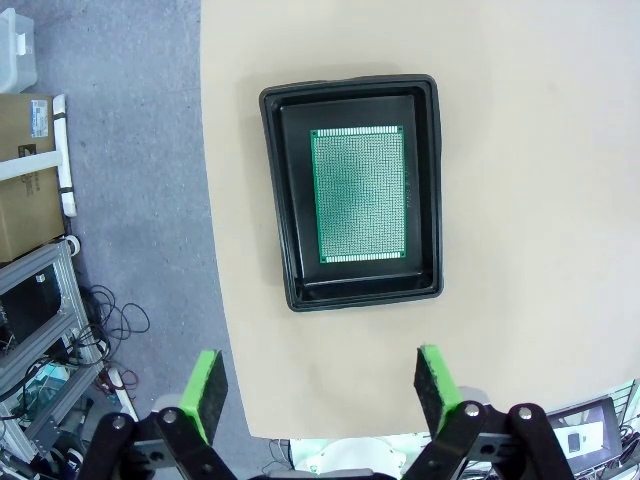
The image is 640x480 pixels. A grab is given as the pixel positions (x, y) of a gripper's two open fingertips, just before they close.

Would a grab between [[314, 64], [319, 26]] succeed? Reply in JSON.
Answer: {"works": false, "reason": "misses"}

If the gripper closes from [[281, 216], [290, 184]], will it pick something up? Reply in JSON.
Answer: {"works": false, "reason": "too_narrow"}

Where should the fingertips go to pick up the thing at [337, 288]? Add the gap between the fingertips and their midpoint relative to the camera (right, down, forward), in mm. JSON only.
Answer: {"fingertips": [[408, 189], [444, 186]], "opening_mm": 34, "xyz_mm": [93, -50, 302]}

